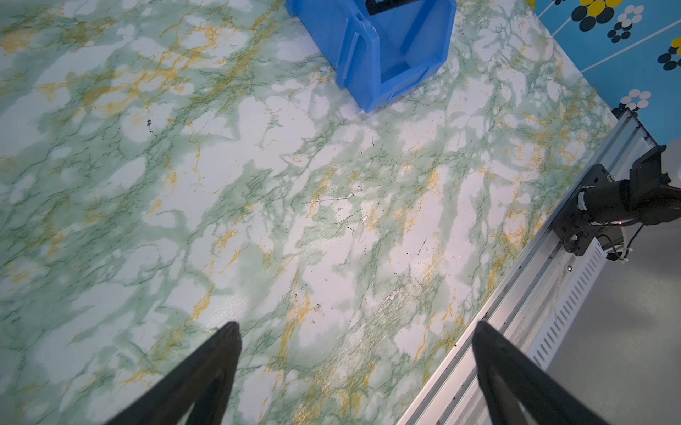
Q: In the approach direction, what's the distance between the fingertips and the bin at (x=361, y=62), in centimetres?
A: Roughly 28.4 cm ahead of the tips.
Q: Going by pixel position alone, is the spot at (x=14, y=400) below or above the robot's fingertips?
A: The spot at (x=14, y=400) appears below the robot's fingertips in the photo.
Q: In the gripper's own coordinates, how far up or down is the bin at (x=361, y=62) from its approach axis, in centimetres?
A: Move 9.7 cm up.
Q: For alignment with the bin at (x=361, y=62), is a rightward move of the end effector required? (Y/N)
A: Y
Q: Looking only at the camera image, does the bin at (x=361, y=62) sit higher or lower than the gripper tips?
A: The bin at (x=361, y=62) is higher in the camera image.
